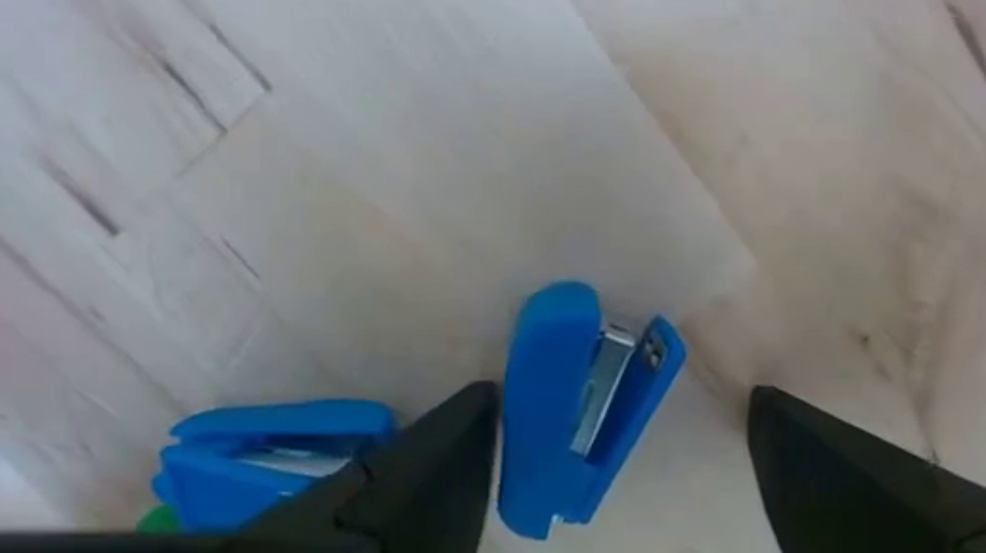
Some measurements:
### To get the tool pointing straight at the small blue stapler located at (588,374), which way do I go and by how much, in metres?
0.007 m to the left, 0.012 m up.

